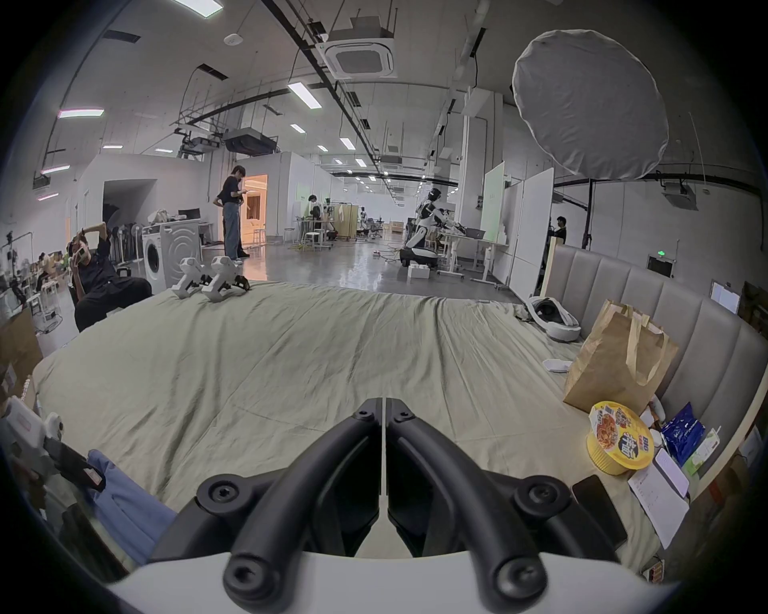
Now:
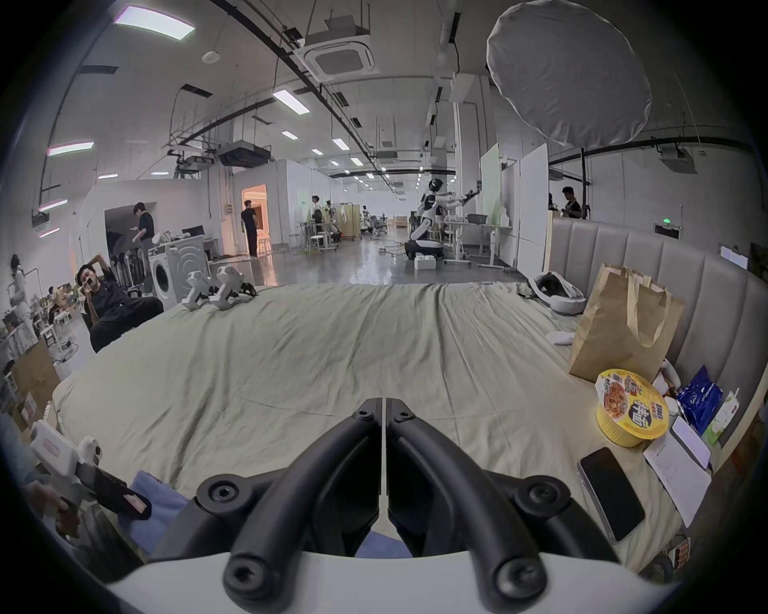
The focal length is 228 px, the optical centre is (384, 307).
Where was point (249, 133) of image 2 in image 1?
[258, 121]
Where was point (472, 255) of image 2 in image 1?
[465, 268]
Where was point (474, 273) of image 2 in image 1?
[466, 287]
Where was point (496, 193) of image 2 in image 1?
[496, 210]
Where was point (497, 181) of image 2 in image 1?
[499, 199]
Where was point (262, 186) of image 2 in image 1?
[263, 176]
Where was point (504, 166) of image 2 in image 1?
[508, 184]
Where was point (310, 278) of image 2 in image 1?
[301, 275]
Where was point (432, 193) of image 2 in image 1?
[430, 202]
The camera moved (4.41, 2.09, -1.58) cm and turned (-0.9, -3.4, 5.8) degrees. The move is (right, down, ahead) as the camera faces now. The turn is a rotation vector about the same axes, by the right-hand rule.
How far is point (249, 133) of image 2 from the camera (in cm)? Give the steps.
In image 1: (258, 121)
Lens distortion: too large to triangulate
Estimated depth ≈ 477.0 cm
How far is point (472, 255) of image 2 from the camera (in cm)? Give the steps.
In image 1: (465, 268)
Lens distortion: small
With the camera's turn undone = (465, 268) rotated by (0.9, 3.4, -5.8) degrees = (476, 254)
Disparity in x = 476 - 472 = 4 px, too small to triangulate
Estimated depth ≈ 446.6 cm
